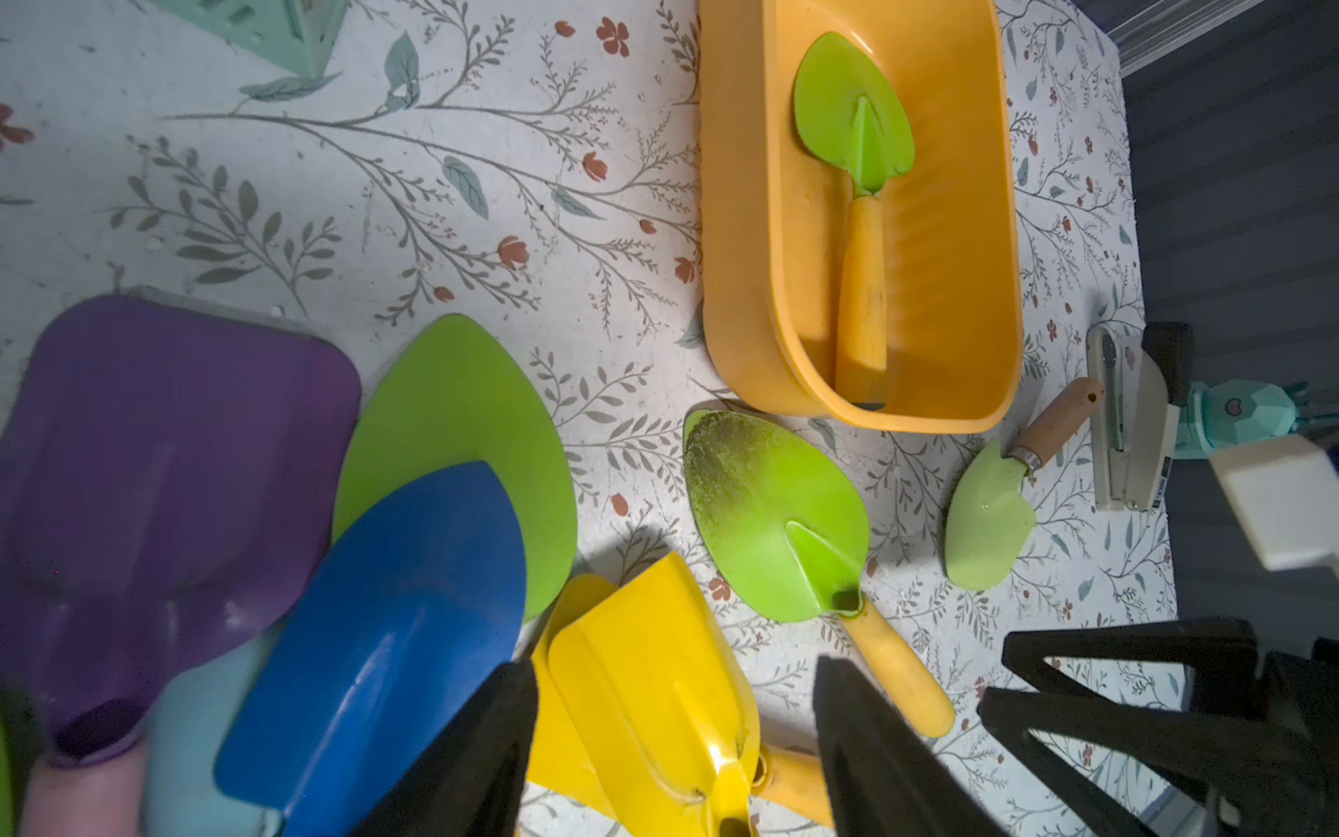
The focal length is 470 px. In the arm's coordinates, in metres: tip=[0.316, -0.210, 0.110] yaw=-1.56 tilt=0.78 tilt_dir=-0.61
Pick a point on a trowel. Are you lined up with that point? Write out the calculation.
Trowel: pixel (992, 518)
Going straight down, the gripper lands at: (542, 595)
Error right in the picture: about 0.291 m
Error up in the picture: about 0.017 m
Picture right, in the arm's axes = (cos(yaw), sin(yaw)) = (cos(-1.56), sin(-1.56)) = (0.011, -1.000)
Picture up, in the arm's axes = (-sin(yaw), cos(yaw)) = (1.000, 0.011)
Move = error right * picture right + error up * picture up = 0.291 * (0.011, -1.000) + 0.017 * (1.000, 0.011) = (0.020, -0.291) m
New position = tip + move = (0.316, -0.210) + (0.020, -0.291) = (0.336, -0.501) m
Distance to move = sqrt(0.020^2 + (-0.291)^2) = 0.292 m
Lined up (within 0.02 m)? 0.292 >= 0.02, so no
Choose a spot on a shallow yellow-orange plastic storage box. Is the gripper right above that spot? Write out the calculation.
Shallow yellow-orange plastic storage box: pixel (774, 199)
Going straight down, the gripper lands at: (542, 595)
Error right in the picture: about 0.057 m
Error up in the picture: about 0.129 m
Picture right, in the arm's axes = (cos(yaw), sin(yaw)) = (cos(-1.56), sin(-1.56)) = (0.011, -1.000)
Picture up, in the arm's axes = (-sin(yaw), cos(yaw)) = (1.000, 0.011)
Move = error right * picture right + error up * picture up = 0.057 * (0.011, -1.000) + 0.129 * (1.000, 0.011) = (0.130, -0.056) m
New position = tip + move = (0.316, -0.210) + (0.130, -0.056) = (0.446, -0.266) m
Distance to move = sqrt(0.130^2 + (-0.056)^2) = 0.142 m
Lined up (within 0.02 m)? 0.142 >= 0.02, so no
